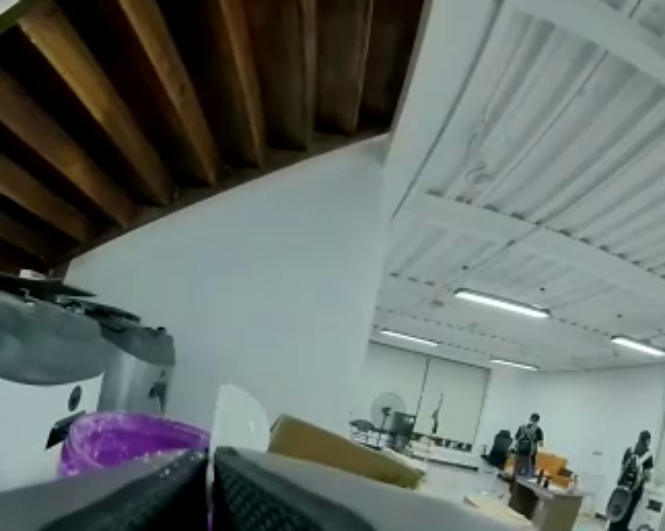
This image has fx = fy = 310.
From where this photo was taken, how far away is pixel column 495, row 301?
10.8 ft
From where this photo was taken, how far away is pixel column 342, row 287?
5.4 ft
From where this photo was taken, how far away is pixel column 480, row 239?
9.4 ft
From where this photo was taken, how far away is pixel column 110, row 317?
2.9 ft
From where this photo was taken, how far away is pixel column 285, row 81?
4.1 ft
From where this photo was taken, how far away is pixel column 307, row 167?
5.6 ft
